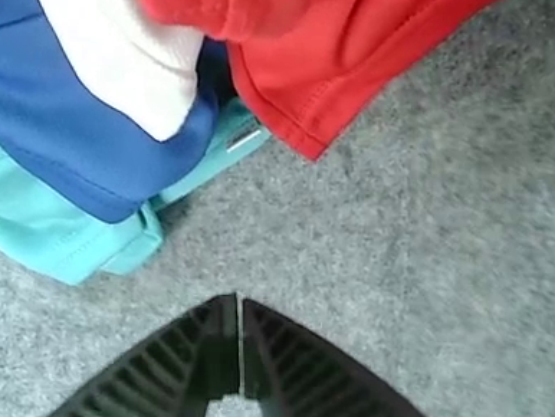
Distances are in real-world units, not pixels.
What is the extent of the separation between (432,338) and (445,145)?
0.230ft

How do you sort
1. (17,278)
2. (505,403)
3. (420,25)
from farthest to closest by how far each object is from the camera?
(17,278)
(505,403)
(420,25)

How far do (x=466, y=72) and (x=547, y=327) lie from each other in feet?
0.303

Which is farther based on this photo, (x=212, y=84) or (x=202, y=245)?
(x=202, y=245)

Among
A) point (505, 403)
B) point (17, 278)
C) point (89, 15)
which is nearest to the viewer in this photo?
point (89, 15)

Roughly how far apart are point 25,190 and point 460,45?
156 millimetres

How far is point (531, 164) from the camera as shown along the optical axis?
220mm

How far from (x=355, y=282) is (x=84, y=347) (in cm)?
12.0

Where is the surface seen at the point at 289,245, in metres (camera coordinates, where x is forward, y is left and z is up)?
(0.246, -0.005, -0.014)

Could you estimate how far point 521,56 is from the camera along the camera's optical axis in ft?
0.708

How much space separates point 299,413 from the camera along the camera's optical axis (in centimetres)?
9.7

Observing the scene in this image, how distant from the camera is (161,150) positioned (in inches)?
7.61

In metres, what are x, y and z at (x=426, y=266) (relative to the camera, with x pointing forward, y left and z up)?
(0.234, -0.054, -0.021)

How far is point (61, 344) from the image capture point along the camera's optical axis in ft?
0.909

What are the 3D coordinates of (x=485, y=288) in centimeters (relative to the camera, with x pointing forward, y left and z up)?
(23.0, -7.3, -2.8)

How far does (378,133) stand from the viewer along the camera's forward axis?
23.0 cm

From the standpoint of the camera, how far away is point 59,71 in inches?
7.45

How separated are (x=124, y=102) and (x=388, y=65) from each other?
91 mm

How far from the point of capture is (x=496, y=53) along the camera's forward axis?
8.56 inches

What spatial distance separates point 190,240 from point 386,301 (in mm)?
79

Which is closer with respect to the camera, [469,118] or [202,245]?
[469,118]

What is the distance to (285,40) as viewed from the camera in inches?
7.41
